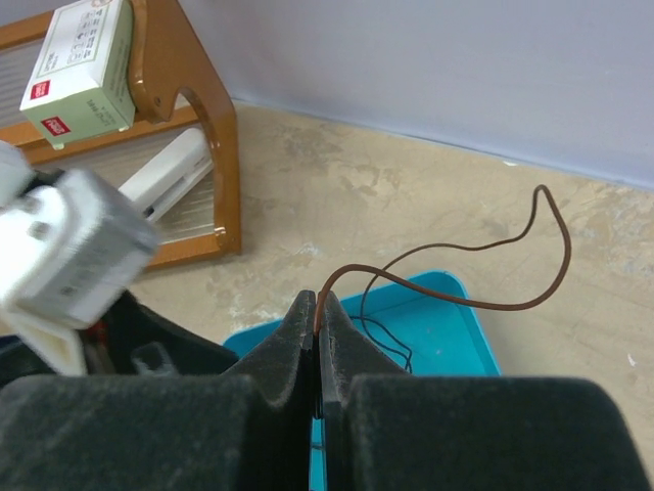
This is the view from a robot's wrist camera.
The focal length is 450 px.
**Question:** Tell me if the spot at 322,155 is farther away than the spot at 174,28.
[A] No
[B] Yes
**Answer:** B

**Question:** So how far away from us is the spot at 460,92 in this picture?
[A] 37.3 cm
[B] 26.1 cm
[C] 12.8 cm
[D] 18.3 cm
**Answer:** A

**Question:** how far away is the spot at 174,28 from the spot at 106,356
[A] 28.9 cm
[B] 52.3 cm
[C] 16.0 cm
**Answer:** A

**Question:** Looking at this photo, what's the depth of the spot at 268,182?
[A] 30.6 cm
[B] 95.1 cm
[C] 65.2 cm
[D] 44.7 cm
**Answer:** D

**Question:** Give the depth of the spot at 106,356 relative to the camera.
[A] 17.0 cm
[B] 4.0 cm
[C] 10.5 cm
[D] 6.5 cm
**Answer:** A

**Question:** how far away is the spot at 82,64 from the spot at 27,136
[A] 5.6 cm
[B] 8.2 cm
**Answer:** B

